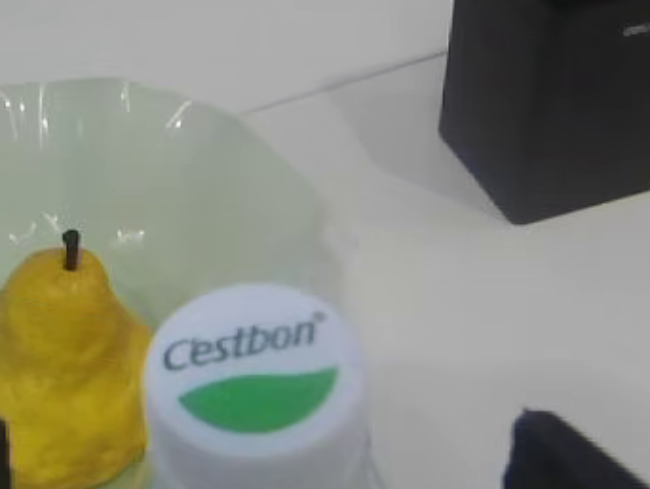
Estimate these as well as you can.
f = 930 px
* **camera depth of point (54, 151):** 0.381 m
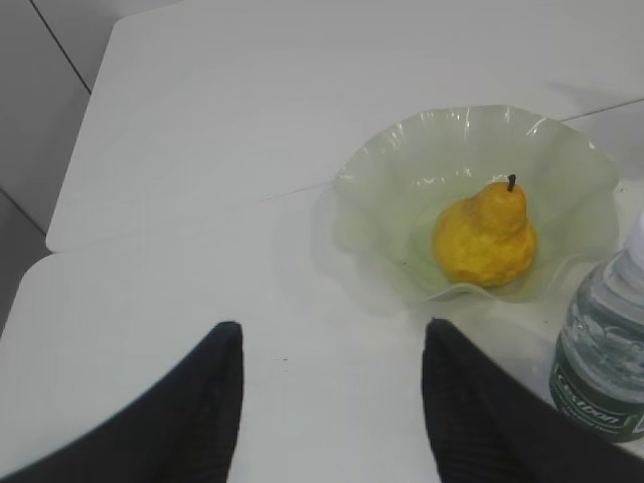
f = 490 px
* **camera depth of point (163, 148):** 0.616 m
